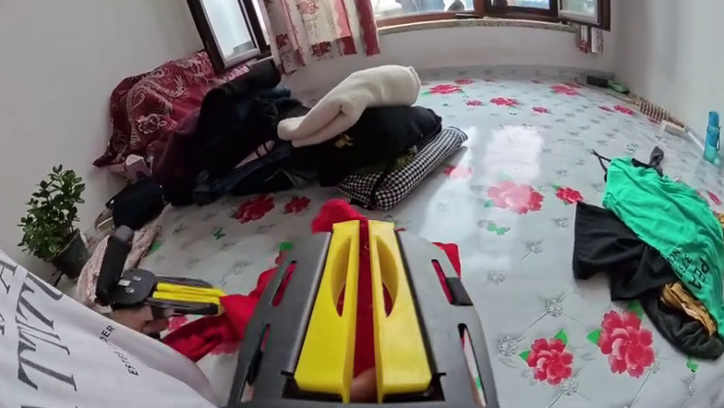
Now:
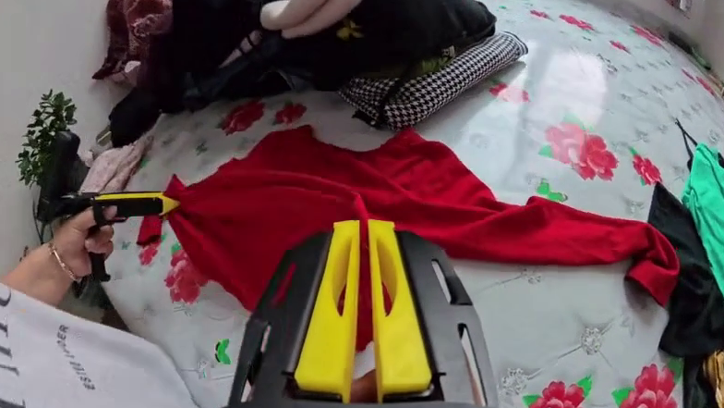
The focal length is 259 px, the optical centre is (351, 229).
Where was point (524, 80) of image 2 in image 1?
[467, 160]
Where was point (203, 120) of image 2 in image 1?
[215, 212]
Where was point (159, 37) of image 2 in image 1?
[181, 136]
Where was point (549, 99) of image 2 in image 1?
[486, 169]
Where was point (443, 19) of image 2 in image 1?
[408, 128]
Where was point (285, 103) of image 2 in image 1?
[292, 197]
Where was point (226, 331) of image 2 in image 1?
hidden
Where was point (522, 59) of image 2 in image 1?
[464, 144]
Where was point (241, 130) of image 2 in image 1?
[256, 219]
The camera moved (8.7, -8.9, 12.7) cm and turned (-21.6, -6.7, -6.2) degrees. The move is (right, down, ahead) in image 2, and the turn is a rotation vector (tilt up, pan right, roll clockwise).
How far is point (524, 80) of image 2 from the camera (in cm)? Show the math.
In image 1: (467, 160)
Lens distortion: too large to triangulate
Estimated depth ≈ 42.1 cm
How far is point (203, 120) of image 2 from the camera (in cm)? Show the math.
In image 1: (215, 212)
Lens distortion: too large to triangulate
Estimated depth ≈ 65.6 cm
